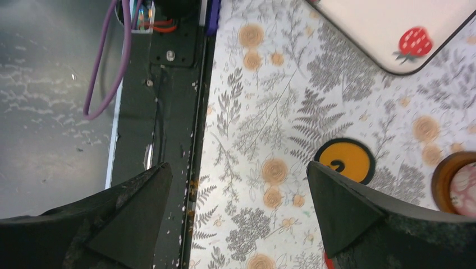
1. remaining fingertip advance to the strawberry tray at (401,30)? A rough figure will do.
Approx. 283 millimetres
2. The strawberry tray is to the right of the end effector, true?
Yes
